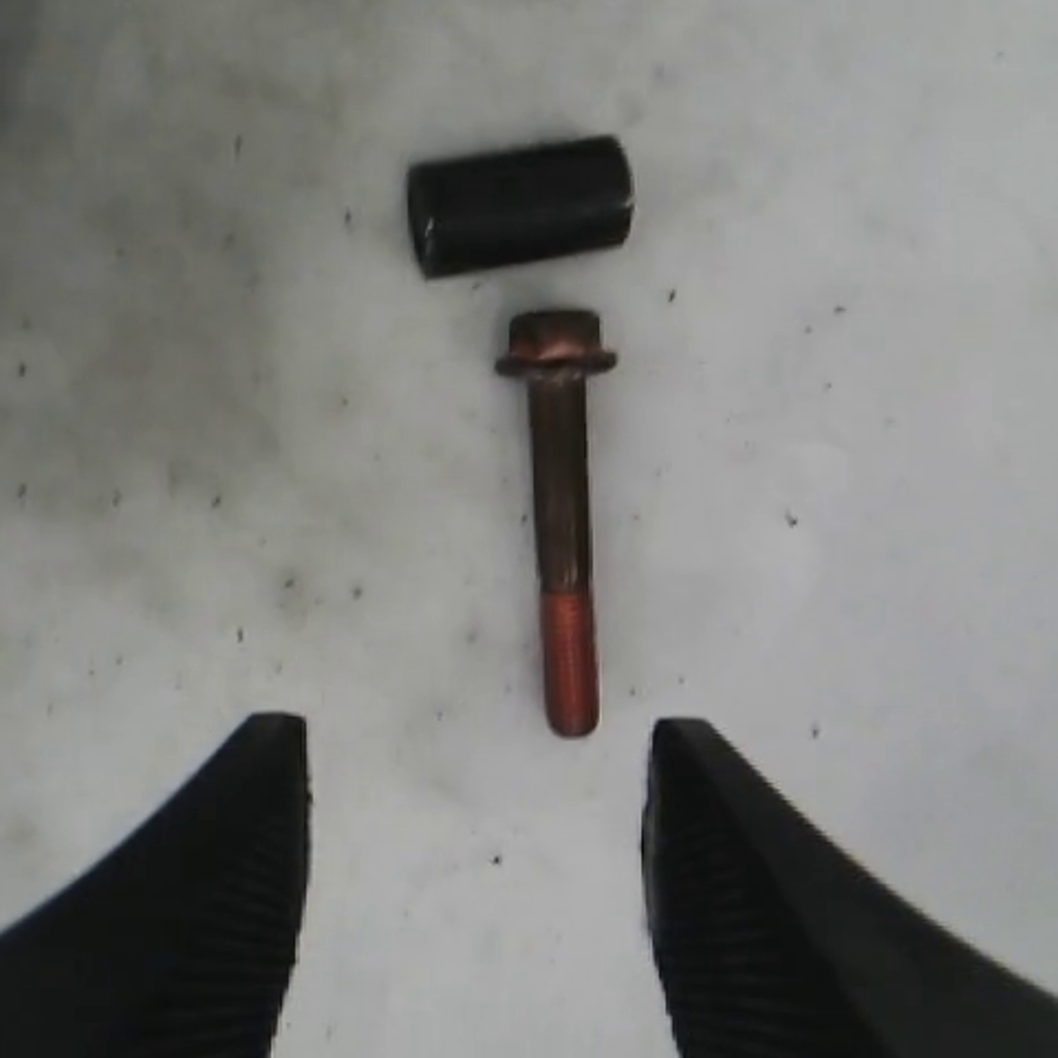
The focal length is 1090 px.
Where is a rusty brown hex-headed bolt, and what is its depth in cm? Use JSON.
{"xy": [554, 351], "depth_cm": 17.0}
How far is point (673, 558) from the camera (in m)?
0.20
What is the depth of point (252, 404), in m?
0.18
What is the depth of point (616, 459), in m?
0.19
